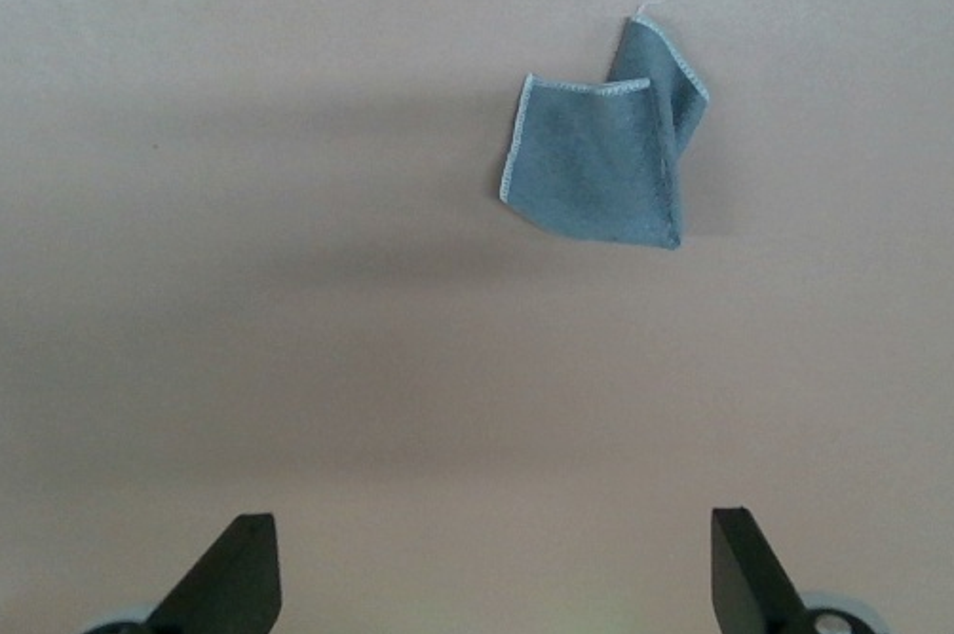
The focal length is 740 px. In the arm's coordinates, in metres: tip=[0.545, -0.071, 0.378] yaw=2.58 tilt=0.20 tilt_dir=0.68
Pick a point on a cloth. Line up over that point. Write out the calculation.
Cloth: pixel (591, 164)
Going straight down, the gripper lands at: (559, 184)
Gap right in the picture: about 0.022 m
Gap up in the picture: about 0.014 m
Picture right, in the arm's axes = (cos(yaw), sin(yaw)) = (cos(2.58), sin(2.58)) = (-0.846, 0.533)
Picture up, in the arm's axes = (-sin(yaw), cos(yaw)) = (-0.533, -0.846)
Move = gap right * picture right + gap up * picture up = 0.022 * (-0.846, 0.533) + 0.014 * (-0.533, -0.846) = (-0.026, 0.000) m
Target = tip + move = (0.545, -0.071) + (-0.026, 0.000) = (0.519, -0.071) m
Distance to move = sqrt((-0.026)^2 + 0.000^2) = 0.026 m
Lined up to begin with (within 0.02 m)? 0.026 >= 0.02, so no
